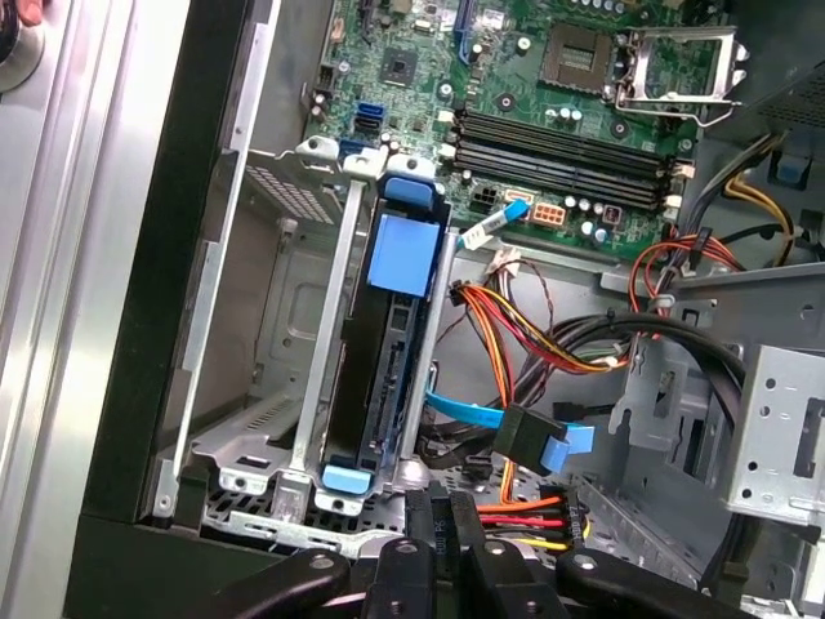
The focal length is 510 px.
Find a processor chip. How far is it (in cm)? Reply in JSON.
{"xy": [576, 54], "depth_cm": 32.2}
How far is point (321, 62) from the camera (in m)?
0.32
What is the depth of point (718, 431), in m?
0.31
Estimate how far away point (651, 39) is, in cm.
31.6
